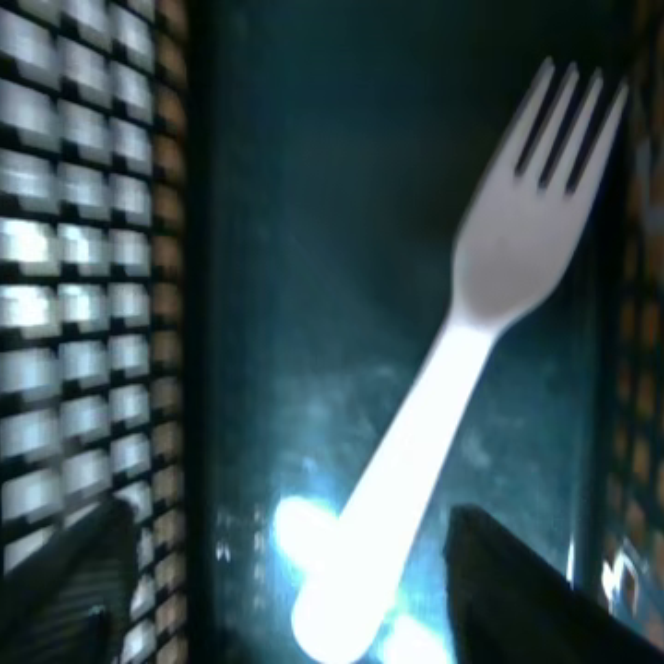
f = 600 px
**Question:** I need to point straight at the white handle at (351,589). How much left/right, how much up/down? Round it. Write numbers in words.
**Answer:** right two centimetres and down six centimetres

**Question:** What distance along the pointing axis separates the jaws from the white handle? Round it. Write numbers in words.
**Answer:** five centimetres

